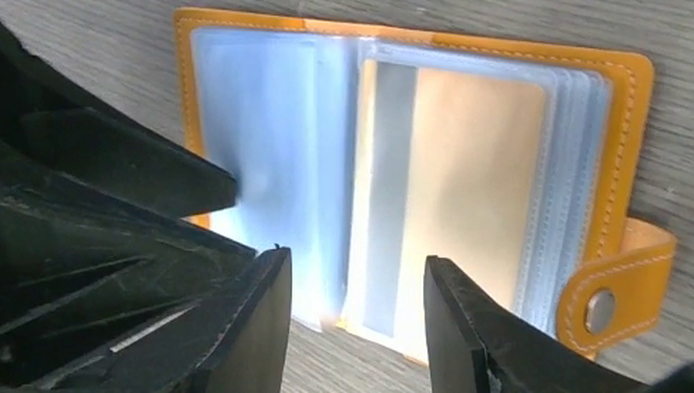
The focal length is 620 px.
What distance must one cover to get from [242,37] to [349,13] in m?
0.037

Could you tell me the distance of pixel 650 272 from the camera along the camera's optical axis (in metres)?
0.144

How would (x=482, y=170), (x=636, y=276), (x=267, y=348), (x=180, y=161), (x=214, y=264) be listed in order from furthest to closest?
(x=180, y=161), (x=214, y=264), (x=482, y=170), (x=636, y=276), (x=267, y=348)

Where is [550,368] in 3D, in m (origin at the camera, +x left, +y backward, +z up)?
(-0.026, -0.078, -0.022)

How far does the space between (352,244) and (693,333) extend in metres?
0.099

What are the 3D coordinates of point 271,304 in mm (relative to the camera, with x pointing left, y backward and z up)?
(15, -120, -21)

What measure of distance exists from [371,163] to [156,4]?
11.4cm

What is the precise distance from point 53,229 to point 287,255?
0.061 meters

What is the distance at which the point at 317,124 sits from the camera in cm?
19.4

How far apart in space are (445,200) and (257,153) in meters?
0.072

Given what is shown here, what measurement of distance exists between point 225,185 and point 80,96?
0.182 ft

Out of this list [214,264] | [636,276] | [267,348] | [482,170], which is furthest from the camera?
[214,264]

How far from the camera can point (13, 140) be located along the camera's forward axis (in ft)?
0.603

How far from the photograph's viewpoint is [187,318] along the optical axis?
10.1 centimetres

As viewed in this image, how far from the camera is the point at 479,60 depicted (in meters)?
0.160

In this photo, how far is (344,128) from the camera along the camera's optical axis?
0.617 ft

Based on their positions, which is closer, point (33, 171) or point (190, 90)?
point (33, 171)

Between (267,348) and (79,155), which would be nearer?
(267,348)

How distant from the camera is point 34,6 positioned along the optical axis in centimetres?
28.1

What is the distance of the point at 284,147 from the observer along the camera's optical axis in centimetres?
20.4

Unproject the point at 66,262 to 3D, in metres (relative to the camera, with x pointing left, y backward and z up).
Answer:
(0.074, -0.165, -0.018)

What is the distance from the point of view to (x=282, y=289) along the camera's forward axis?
135 mm

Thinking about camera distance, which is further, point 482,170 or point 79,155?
point 79,155
